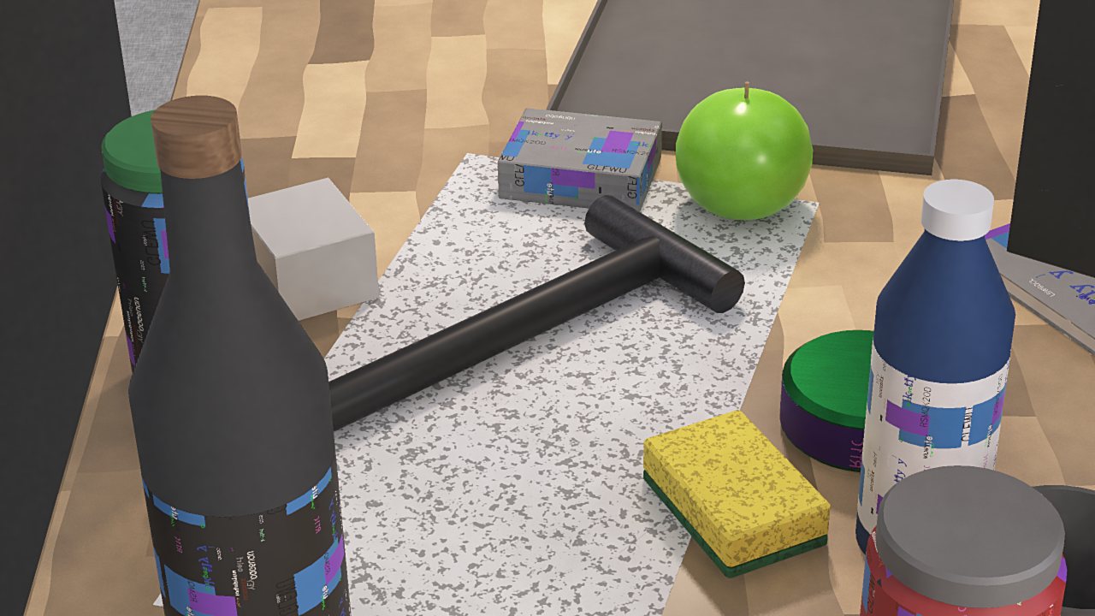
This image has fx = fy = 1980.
**Question:** Which one is more distant from the lens: the block seen at 314,248 or the bottle seen at 937,352?
**Answer:** block

**Question:** Which one is more distant from the lens: the spot at 997,151 or the spot at 777,343?
**Answer:** spot at 997,151

**Question:** Which one is more distant from the lens: the box seen at 579,158 or the spot at 837,18?
**Answer:** spot at 837,18

**Question:** Which one is more distant from the lens: the hammer seen at 543,309 or the spot at 203,84?
**Answer:** spot at 203,84

**Question:** Which one is more distant from the lens: the spot at 546,2 or the spot at 33,68?
**Answer:** spot at 33,68

**Question:** Checking: how far is the bottle seen at 937,352 from the block seen at 314,248 (m)? Number only.
**Answer:** 0.39

